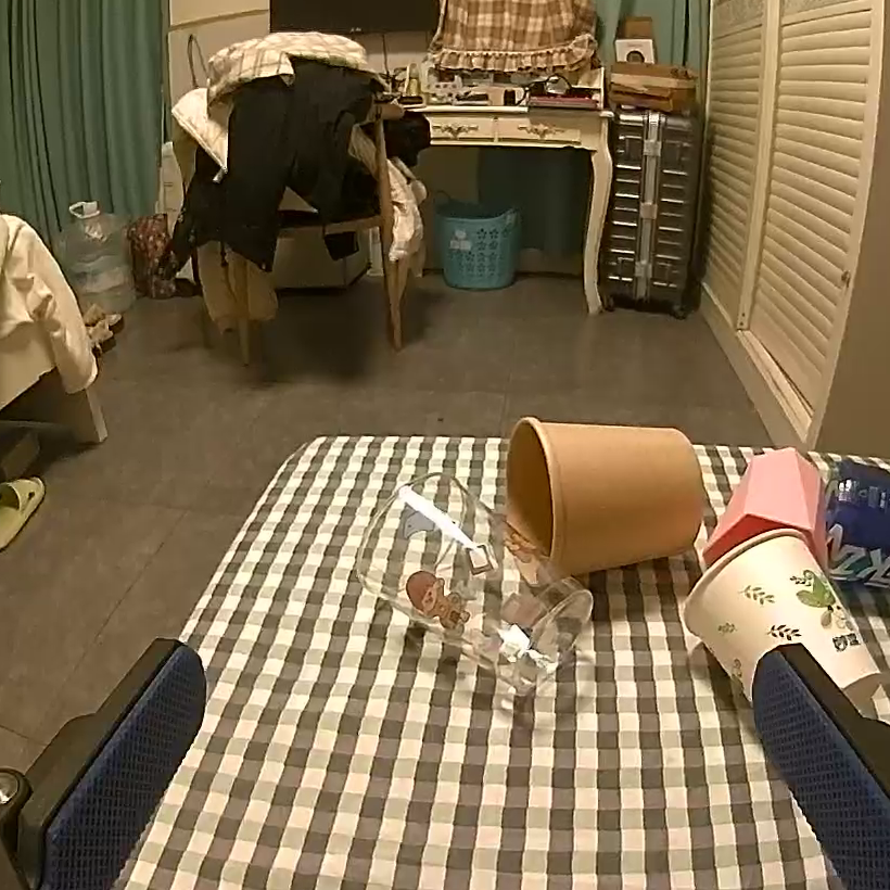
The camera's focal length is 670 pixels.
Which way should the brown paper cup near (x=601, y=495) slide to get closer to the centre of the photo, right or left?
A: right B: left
B

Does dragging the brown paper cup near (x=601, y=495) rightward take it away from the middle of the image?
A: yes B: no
A

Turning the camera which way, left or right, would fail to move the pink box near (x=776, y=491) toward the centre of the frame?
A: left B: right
A

